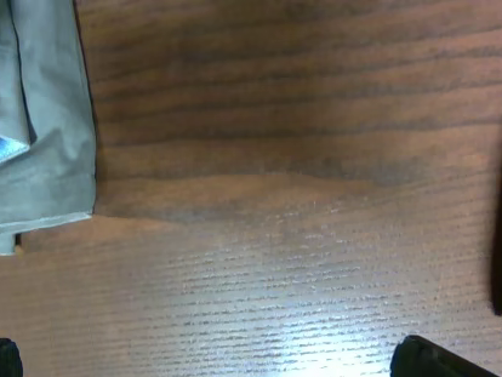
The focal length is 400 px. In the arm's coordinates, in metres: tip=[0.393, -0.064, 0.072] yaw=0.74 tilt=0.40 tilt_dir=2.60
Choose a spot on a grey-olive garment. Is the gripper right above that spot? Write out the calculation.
Grey-olive garment: at (33, 194)
Spot straight below the gripper: (227, 280)
Error right in the image ≈ -0.081 m
Error up in the image ≈ 0.037 m
Image right, in the arm's axes = (cos(yaw), sin(yaw)) = (cos(0.74), sin(0.74)) = (0.738, 0.674)
Image up, in the arm's axes = (-sin(yaw), cos(yaw)) = (-0.674, 0.738)
Move = error right × image right + error up × image up = -0.081 × (0.738, 0.674) + 0.037 × (-0.674, 0.738) = (-0.085, -0.027) m
Target = tip + move = (0.393, -0.064) + (-0.085, -0.027) = (0.308, -0.091) m
Distance to move = √((-0.085)² + (-0.027)²) = 0.089 m
Lined up (within 0.02 m)? 0.089 ≥ 0.02, so no
